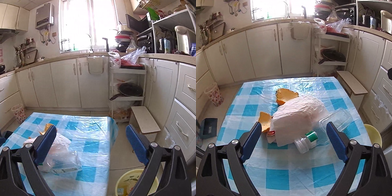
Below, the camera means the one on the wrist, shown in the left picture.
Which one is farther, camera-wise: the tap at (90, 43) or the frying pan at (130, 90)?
the tap
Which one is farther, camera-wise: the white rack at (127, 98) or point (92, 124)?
the white rack at (127, 98)
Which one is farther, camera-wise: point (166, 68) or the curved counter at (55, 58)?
the curved counter at (55, 58)
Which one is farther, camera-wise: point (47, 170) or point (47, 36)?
point (47, 36)
